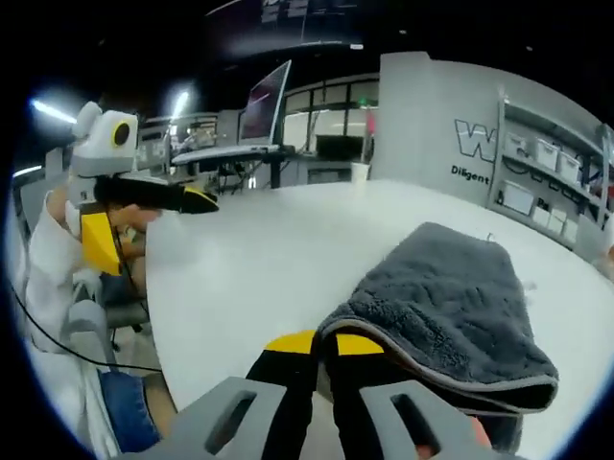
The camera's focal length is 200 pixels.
Q1. At what distance from the camera does the monitor at pixel (269, 96) appear? In cm, please. Answer in JSON.
A1. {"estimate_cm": 45.0}

Q2. Checking: how far is the point at (205, 250) from my camera right now? In cm, please. Answer in JSON.
A2. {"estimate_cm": 24.1}

Q3. At what distance from the camera does the point at (255, 331) appear? In cm, please. Answer in JSON.
A3. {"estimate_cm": 13.9}

Q4. Work out whether the point at (388, 131) or the point at (458, 122) is the more distant one. Answer in JSON.
A4. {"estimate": "point at (388, 131)"}

Q5. Estimate the distance from the camera to the point at (436, 123). In cm, please. Answer in JSON.
A5. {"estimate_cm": 196.6}

Q6. which is nearer, the point at (339, 191) or the point at (188, 309)
Answer in JSON.
A6. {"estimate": "point at (188, 309)"}

Q7. What's the length of the vector from the point at (458, 122) to the point at (388, 131)? In cm, please. Answer in JSON.
A7. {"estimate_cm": 100.5}

Q8. The point at (339, 191) to the monitor at pixel (269, 96), how far? In cm, please. Answer in JSON.
A8. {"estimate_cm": 36.6}

